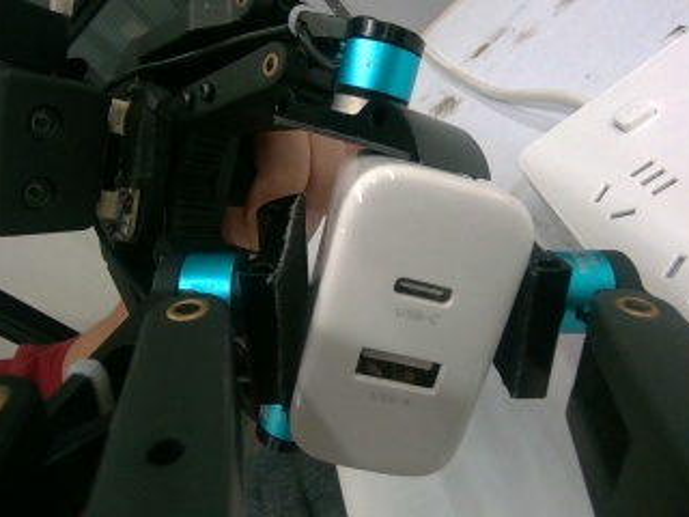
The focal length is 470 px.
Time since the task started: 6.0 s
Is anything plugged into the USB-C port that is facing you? No, the USB-C port is empty.
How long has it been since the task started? 6.0 s
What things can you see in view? White charger, power strip, cable, gripper parts, person's arm
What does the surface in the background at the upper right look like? It is a pale, whitish surface with some dark marks on it.
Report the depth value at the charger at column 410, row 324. roughly 3.1 inches
